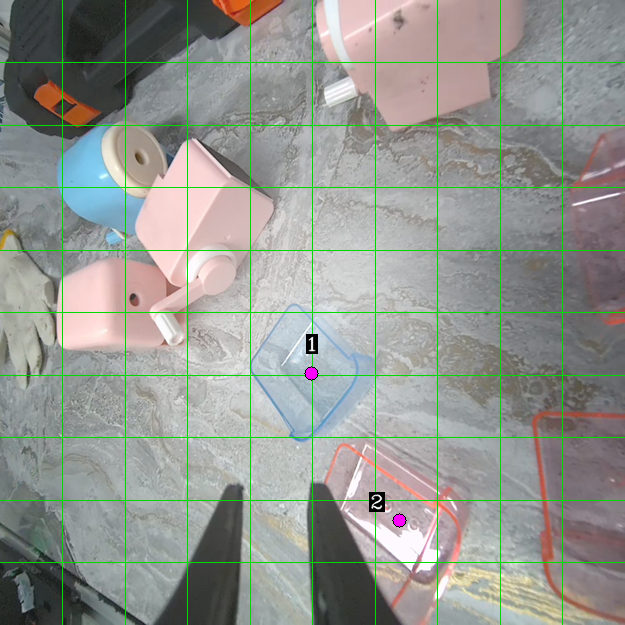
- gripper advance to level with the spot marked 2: 5 centimetres
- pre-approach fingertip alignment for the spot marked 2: right by 6 centimetres, down by 9 centimetres
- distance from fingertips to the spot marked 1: 13 centimetres
